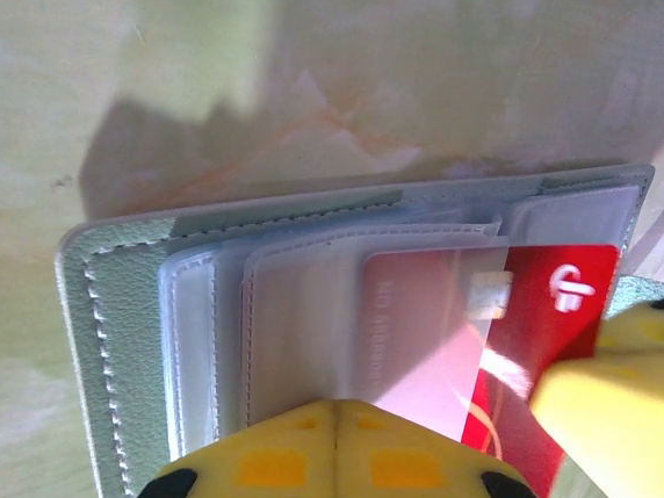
sensor-to-red card seen at column 557, row 324 distance: 98mm
the spot at column 500, row 129 depth (from camera): 100mm
the spot at column 555, row 373 camera depth: 100mm
camera range to the spot at column 48, row 224: 58mm
depth of the spot at column 652, row 92: 131mm
farther target (the spot at column 175, row 331, the spot at column 541, row 391): the spot at column 541, row 391
straight-line distance the spot at column 175, row 331 to the red card seen at column 557, row 324: 78mm
direct distance the spot at column 204, row 188–the spot at column 48, row 224: 21mm
